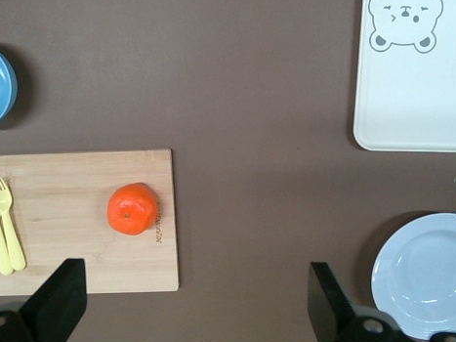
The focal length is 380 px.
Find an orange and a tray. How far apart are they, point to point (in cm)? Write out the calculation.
Orange: pixel (133, 204), depth: about 54.8 cm
Tray: pixel (445, 64), depth: about 58.7 cm
Gap across the image: about 52.3 cm
Depth gap = 58.7 - 54.8 = 3.9 cm
Distance = sqrt(gap across the image^2 + depth gap^2) = sqrt(52.3^2 + 3.9^2) = 52.4 cm
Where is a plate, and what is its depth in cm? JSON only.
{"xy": [438, 277], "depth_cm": 63.3}
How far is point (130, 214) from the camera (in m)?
0.549
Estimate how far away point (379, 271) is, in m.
0.611
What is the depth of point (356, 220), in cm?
62.6
